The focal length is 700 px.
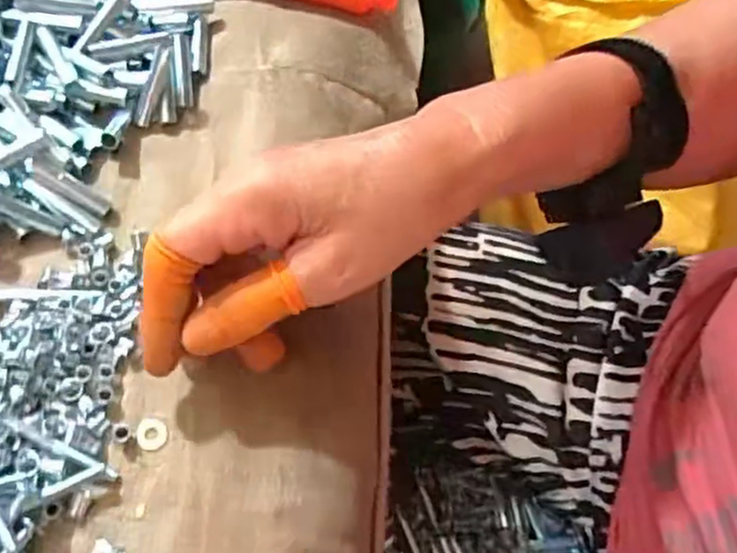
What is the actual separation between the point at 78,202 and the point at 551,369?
0.30 metres

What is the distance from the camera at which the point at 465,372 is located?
462 millimetres

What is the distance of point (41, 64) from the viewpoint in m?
0.36

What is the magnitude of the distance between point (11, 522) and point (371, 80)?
30.4cm

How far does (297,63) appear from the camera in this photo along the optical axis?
401 millimetres

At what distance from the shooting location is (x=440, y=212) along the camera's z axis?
0.27m

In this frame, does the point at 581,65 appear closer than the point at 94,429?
No

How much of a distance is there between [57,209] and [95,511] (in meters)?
0.15

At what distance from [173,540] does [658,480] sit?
23.8 centimetres

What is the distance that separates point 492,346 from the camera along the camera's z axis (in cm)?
45.7

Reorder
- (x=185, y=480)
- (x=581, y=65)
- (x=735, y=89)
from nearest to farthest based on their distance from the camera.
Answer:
(x=185, y=480) < (x=581, y=65) < (x=735, y=89)

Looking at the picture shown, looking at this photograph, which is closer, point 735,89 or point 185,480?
point 185,480

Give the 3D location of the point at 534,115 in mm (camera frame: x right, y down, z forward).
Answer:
(62, -64, 284)

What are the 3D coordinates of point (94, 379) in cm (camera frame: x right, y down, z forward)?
(-11.9, 4.5, 28.9)

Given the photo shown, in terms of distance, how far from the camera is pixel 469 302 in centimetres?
45.9

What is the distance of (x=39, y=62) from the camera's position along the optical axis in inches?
14.22

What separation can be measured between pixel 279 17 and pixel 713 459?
325mm

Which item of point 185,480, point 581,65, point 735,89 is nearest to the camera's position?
point 185,480

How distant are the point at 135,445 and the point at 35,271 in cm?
10.5

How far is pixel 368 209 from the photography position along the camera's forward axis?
257 mm

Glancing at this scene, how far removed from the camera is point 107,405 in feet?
0.94

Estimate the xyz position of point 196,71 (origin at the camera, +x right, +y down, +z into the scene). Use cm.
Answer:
(-10.0, -11.8, 38.5)
